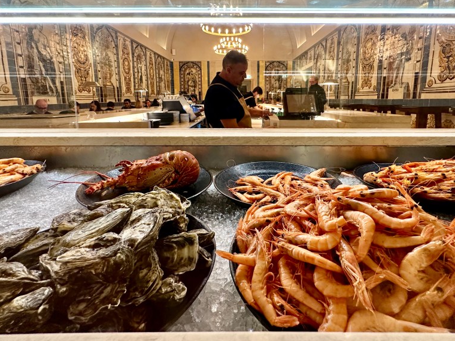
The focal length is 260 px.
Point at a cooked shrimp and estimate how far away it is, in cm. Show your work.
Pixel: (384, 323)
Endpoints: (348, 320), (448, 330)
Span in pixels = sqrt((448 - 348)**2 + (330 - 320)**2) = 100 px
True span ~ 10.2 cm
Depth = focal length * true span / span in pixels = 260 * 10.2 / 100 = 26.5 cm
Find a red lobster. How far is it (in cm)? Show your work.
Pixel: (152, 173)
Endpoints: (84, 183), (198, 164)
Span in pixels = sqrt((198 - 84)**2 + (183 - 164)**2) = 116 px
True span ~ 23.2 cm
Depth = focal length * true span / span in pixels = 260 * 23.2 / 116 = 52.0 cm
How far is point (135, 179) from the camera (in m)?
0.505
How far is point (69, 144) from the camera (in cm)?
63.9
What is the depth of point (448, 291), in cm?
27.5
